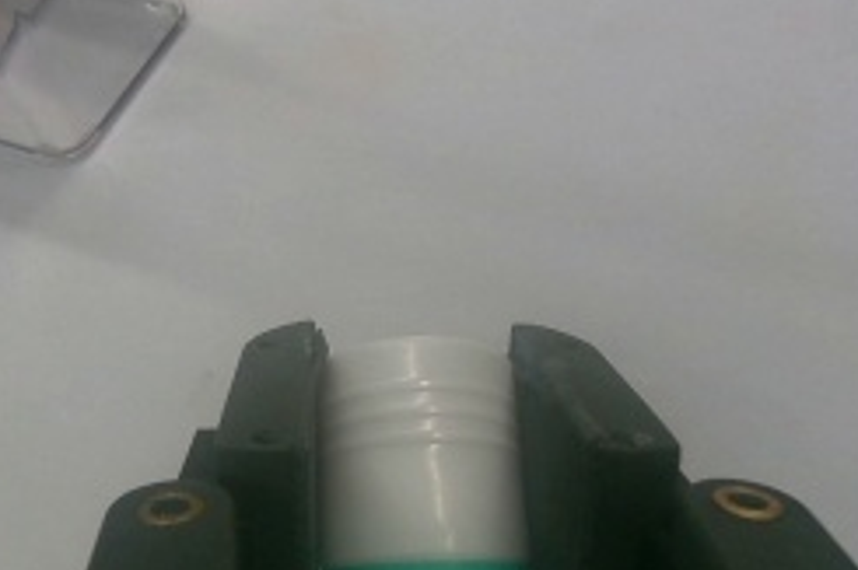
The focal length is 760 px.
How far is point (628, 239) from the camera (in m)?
0.161
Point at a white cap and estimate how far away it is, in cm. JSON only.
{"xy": [418, 456], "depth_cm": 9.1}
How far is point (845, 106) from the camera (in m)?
0.173
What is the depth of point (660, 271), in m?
0.157
